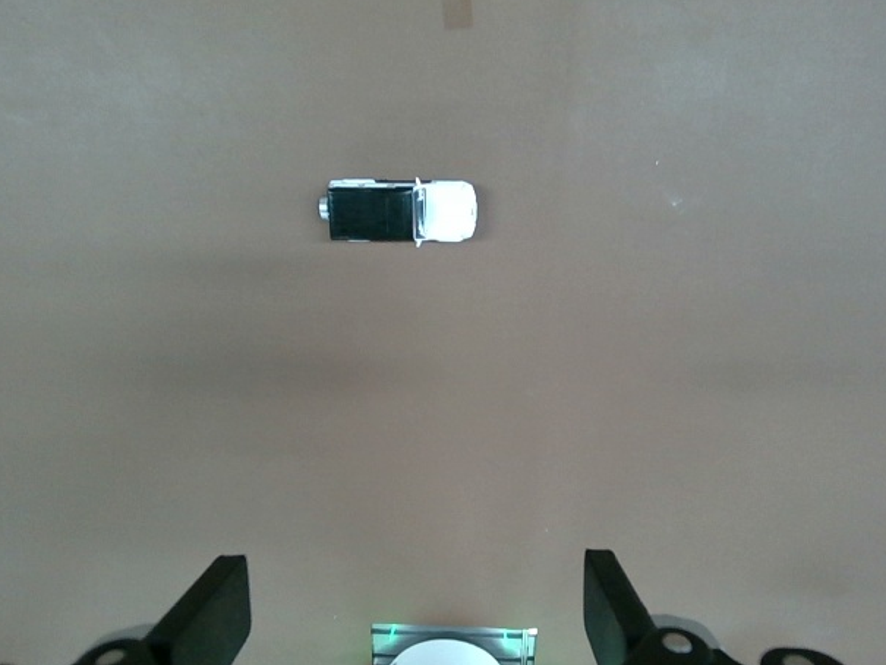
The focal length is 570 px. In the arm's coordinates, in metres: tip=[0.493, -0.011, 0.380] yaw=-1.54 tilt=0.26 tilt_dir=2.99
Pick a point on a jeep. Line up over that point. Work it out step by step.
Jeep: at (400, 211)
Going straight down, the gripper lands at: (463, 277)
Gap right in the image: about -0.051 m
Gap up in the image: about 0.065 m
Image right, in the arm's axes = (cos(yaw), sin(yaw)) = (cos(-1.54), sin(-1.54)) = (0.031, -1.000)
Image up, in the arm's axes = (-sin(yaw), cos(yaw)) = (1.000, 0.031)
Move = gap right * image right + gap up * image up = -0.051 * (0.031, -1.000) + 0.065 * (1.000, 0.031) = (0.063, 0.053) m
New position = tip + move = (0.493, -0.011) + (0.063, 0.053) = (0.556, 0.042) m
Distance to move = sqrt(0.063^2 + 0.053^2) = 0.082 m
Lined up already (within 0.02 m)? 0.082 >= 0.02, so no
